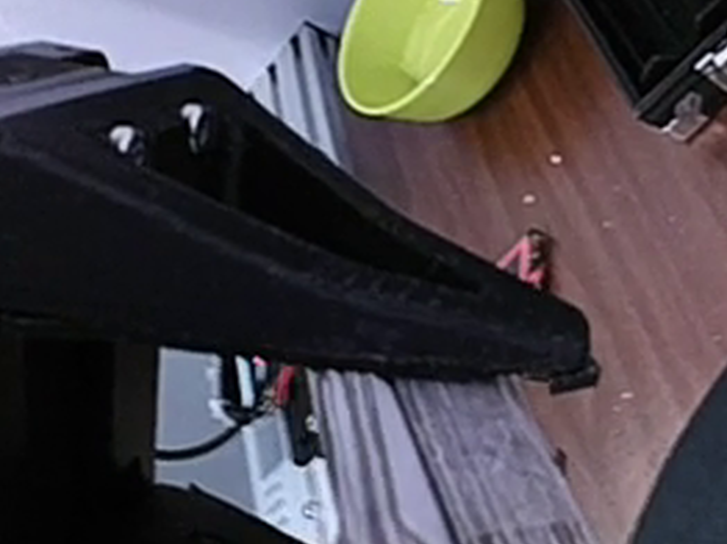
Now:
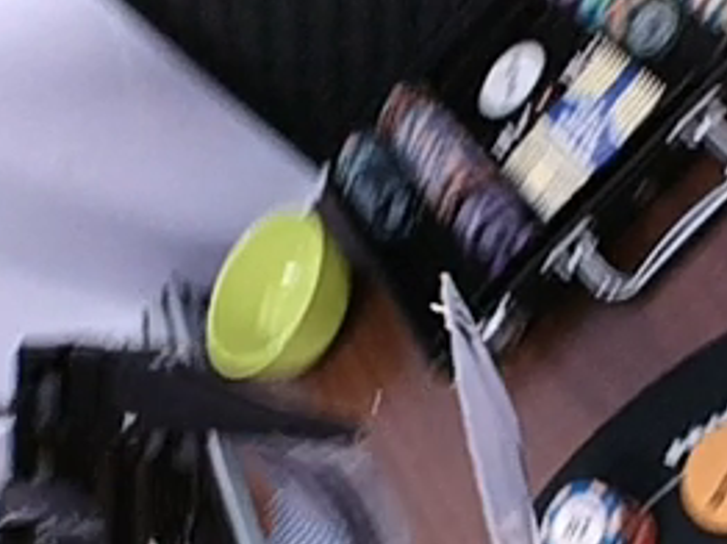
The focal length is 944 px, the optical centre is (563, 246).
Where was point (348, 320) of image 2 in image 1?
[521, 54]
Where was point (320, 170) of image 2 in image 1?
out of view
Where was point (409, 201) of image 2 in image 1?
out of view
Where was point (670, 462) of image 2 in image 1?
out of view
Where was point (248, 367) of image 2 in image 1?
[387, 113]
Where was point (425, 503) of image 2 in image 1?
[618, 298]
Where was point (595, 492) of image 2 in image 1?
out of view
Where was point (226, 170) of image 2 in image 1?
out of view
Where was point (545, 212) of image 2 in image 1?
out of view
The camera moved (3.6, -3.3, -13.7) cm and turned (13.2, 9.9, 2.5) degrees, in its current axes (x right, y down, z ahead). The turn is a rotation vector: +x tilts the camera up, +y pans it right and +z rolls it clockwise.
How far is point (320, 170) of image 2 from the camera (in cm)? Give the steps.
Match in image 1: out of view, so can't triangulate
Depth by eye ≈ 64.7 cm
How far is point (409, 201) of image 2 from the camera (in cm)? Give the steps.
Match in image 1: out of view, so can't triangulate
Depth by eye ≈ 58.6 cm
